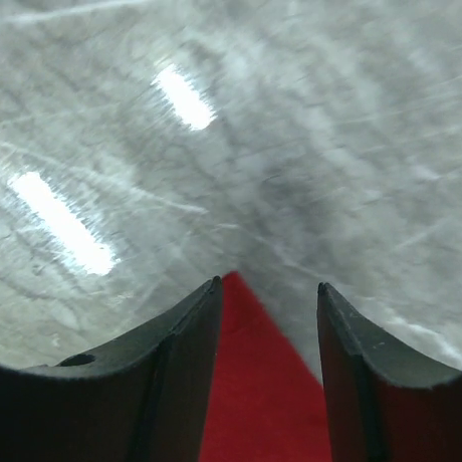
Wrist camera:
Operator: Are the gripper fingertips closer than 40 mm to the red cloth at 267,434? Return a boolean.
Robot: false
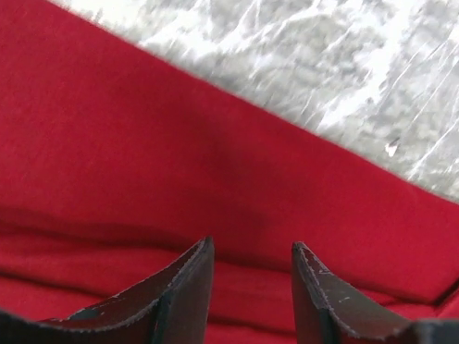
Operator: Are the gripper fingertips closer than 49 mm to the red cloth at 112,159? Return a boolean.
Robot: false
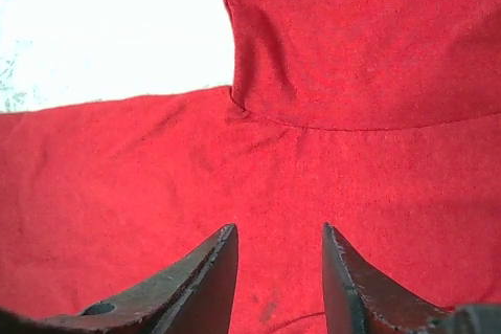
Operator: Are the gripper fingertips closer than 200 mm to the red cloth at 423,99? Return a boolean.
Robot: true
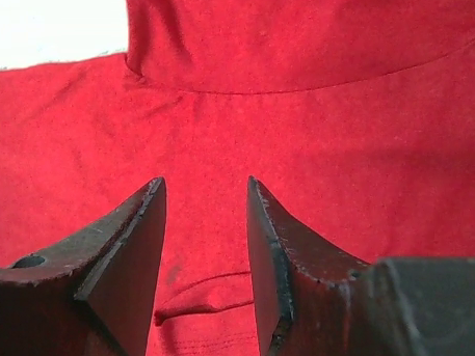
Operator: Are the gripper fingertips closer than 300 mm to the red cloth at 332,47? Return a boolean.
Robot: true
